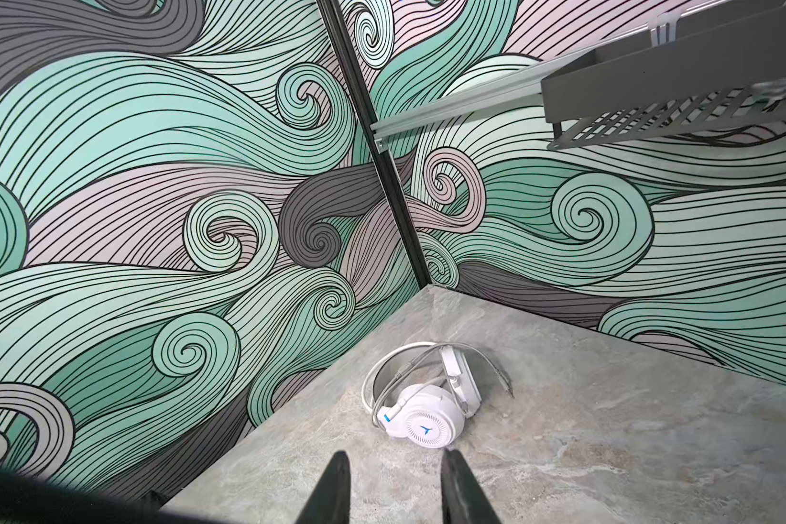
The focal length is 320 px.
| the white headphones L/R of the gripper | Right. |
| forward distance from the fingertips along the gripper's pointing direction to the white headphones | 25.6 cm. |
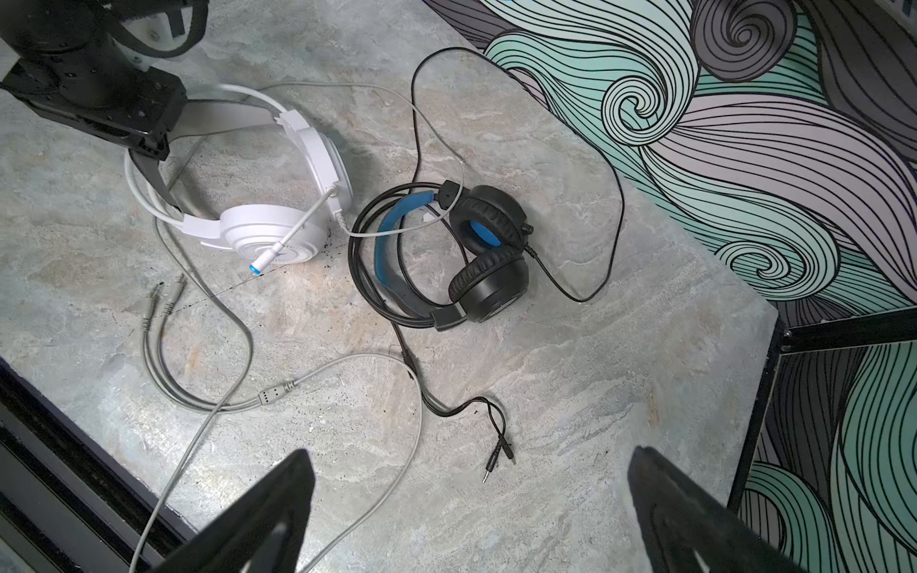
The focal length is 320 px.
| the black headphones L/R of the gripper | Right. |
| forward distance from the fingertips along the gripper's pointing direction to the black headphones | 30.7 cm. |
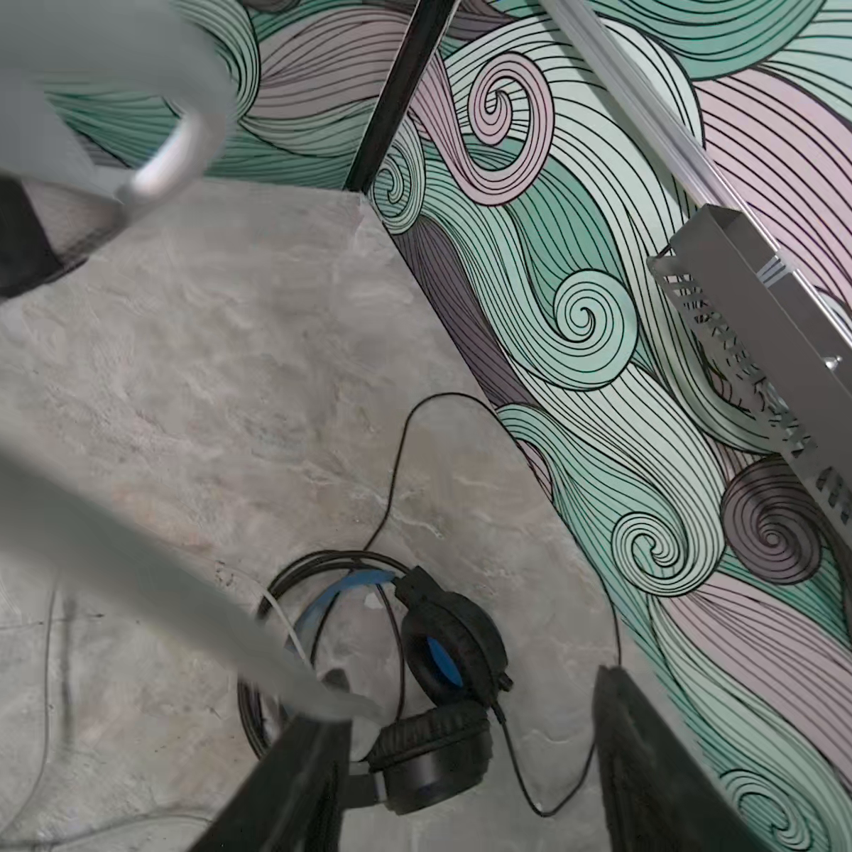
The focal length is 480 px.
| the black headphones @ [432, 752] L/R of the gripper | Left. |
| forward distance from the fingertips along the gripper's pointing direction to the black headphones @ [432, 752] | 14.9 cm. |
